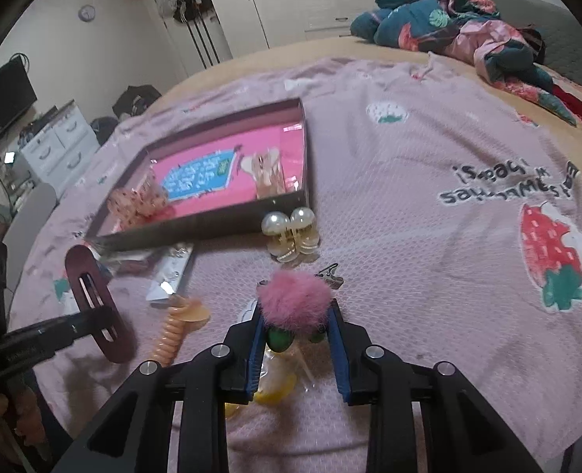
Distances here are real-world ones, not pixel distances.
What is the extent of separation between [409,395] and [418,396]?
1.2 cm

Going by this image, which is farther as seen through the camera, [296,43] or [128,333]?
[296,43]

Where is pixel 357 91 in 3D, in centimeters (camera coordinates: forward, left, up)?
(35.9, -11.5, 25.9)

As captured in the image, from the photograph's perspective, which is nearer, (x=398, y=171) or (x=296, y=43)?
(x=398, y=171)

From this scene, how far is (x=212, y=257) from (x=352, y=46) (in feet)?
3.857

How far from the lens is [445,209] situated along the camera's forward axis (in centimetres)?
17.6

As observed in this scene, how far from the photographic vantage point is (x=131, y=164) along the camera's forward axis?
0.344 metres

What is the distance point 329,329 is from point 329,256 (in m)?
0.087

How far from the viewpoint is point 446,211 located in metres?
0.174

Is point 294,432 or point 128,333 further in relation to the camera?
point 128,333

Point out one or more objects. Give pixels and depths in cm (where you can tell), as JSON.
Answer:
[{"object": "pearl clip", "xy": [291, 233], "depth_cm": 18.6}, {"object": "pink pompom clip", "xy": [295, 302], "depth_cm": 10.0}, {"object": "orange coil tie", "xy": [176, 328]}, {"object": "pink blanket", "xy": [397, 177], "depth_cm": 21.2}]

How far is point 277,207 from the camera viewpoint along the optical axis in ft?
0.635

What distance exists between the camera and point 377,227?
0.184 m

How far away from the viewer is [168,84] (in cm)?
237.5

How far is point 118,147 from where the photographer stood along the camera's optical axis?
54.0 cm

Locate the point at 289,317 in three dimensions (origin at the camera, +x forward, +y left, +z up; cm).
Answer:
(9.8, 0.1, -3.4)

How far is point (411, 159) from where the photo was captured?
8.67 inches

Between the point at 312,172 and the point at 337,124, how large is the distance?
0.100 m
